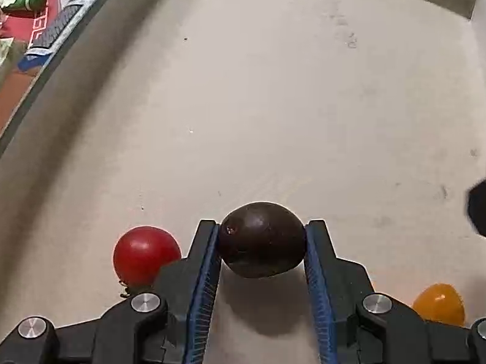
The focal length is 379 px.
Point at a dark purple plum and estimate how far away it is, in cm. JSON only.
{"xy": [262, 247], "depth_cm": 10.9}
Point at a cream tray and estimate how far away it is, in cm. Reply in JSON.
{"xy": [320, 59], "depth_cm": 19.1}
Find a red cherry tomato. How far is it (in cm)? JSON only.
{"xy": [146, 254], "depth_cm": 11.1}
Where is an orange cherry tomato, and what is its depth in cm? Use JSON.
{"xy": [440, 303], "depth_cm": 11.3}
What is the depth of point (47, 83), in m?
0.134
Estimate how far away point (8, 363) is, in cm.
5.2
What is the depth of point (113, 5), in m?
0.170
